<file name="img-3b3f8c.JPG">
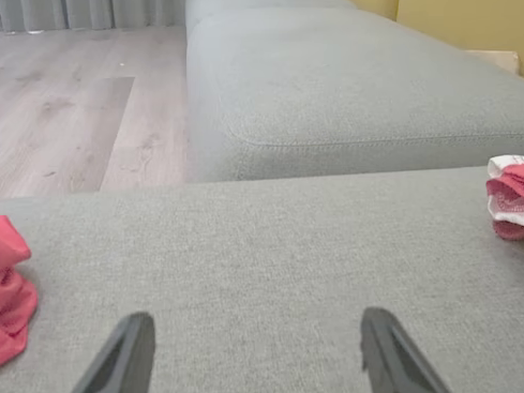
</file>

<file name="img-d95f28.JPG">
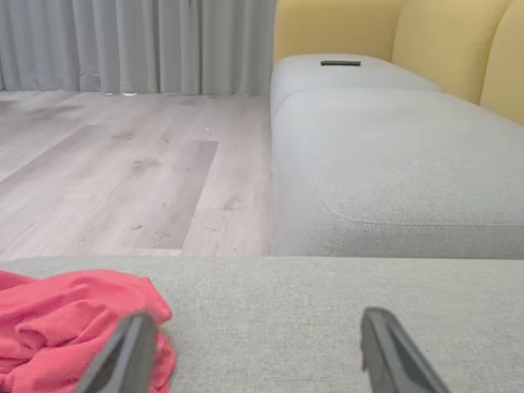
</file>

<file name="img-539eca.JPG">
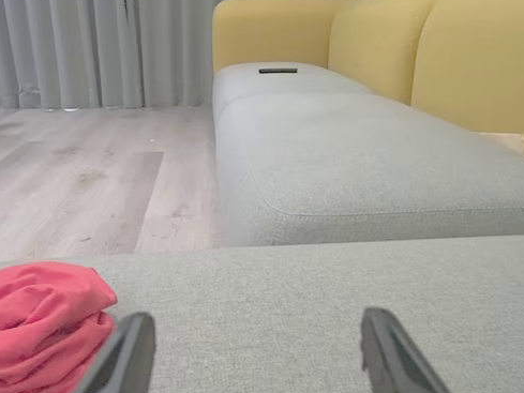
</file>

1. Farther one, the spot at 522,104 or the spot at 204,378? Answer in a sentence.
Comparing how far the spot at 522,104 and the spot at 204,378 are from the camera, the farther is the spot at 522,104.
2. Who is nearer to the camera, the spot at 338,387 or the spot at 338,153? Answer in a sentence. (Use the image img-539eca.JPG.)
In the comparison between the spot at 338,387 and the spot at 338,153, the closer to the camera is the spot at 338,387.
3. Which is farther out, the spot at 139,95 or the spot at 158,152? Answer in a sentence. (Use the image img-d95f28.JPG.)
From the camera's viewpoint, the farther of the spot at 139,95 and the spot at 158,152 is the spot at 139,95.
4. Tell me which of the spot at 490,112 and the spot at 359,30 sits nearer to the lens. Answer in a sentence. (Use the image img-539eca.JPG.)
Out of the spot at 490,112 and the spot at 359,30, closest to the camera is the spot at 490,112.
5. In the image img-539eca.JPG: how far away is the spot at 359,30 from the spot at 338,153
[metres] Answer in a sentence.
The spot at 359,30 lies at a distance from the spot at 338,153 of about 1.6 meters.
